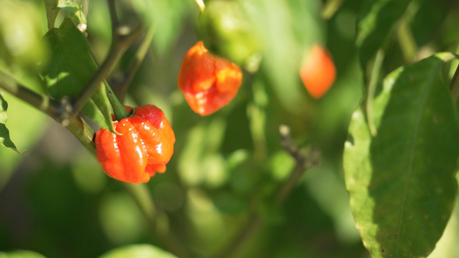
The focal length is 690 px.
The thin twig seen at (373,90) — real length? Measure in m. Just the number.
0.044
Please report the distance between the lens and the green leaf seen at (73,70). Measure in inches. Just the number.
12.8
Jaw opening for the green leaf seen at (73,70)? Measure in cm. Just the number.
2.5
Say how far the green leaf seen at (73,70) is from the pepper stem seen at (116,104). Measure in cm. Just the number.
2.9
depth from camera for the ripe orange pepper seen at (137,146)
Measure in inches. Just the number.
13.8
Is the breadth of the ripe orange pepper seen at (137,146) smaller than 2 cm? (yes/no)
No.
